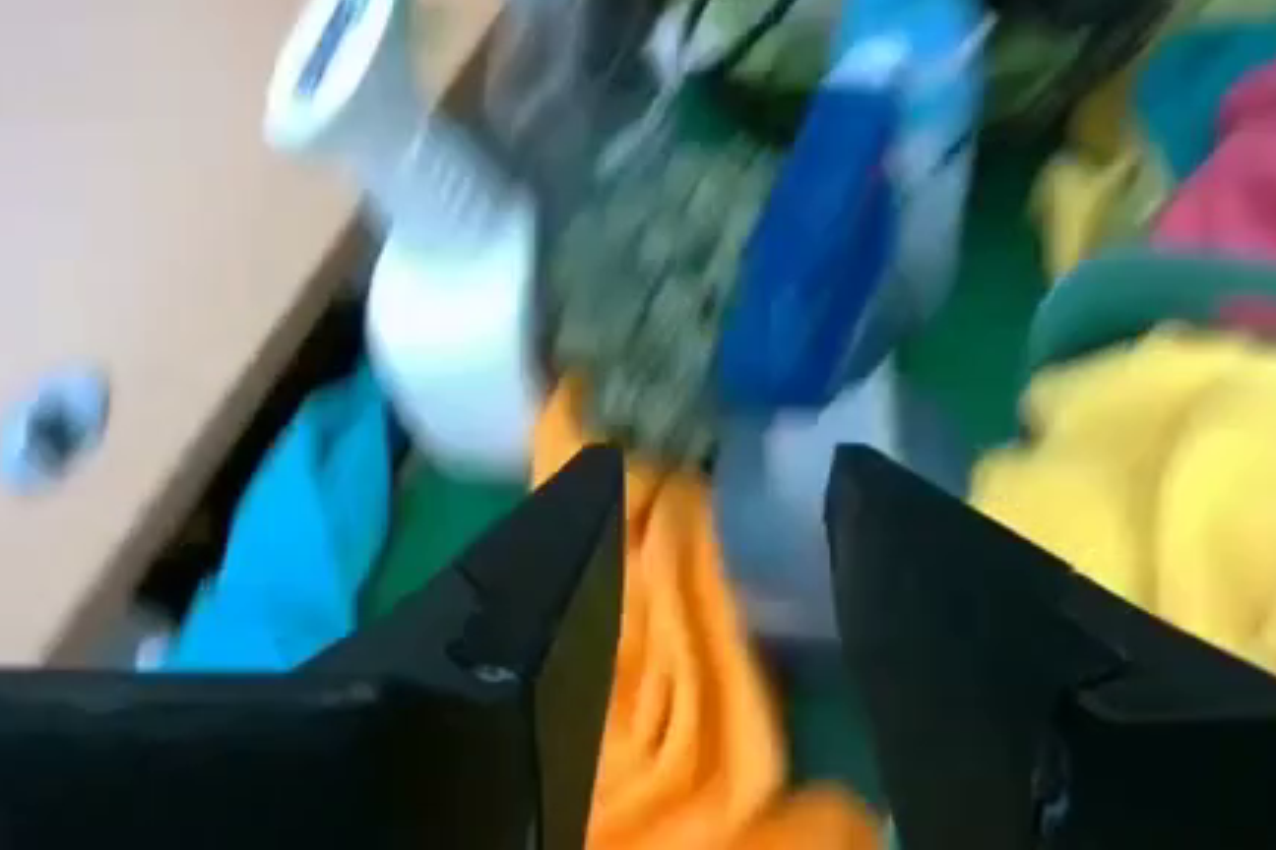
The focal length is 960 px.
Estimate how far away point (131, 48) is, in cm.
78.1
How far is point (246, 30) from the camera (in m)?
0.757
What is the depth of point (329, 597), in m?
0.469
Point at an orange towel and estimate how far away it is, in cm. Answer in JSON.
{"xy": [686, 792], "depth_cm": 35.4}
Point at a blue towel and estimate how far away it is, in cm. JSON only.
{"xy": [273, 609], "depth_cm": 45.7}
